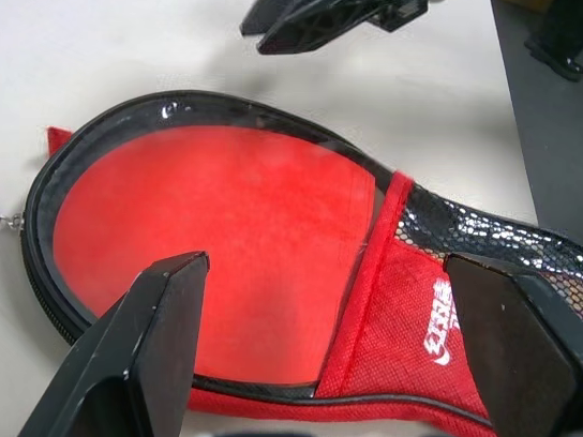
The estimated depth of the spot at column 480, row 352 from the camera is 8.5 cm.
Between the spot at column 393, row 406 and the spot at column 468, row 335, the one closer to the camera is the spot at column 468, row 335.
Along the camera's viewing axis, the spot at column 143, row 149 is 20.9 cm out.
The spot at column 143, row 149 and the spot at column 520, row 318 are 18.5 cm apart.
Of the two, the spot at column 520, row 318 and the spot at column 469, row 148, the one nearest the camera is the spot at column 520, row 318.
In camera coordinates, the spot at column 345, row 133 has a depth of 27.2 cm.
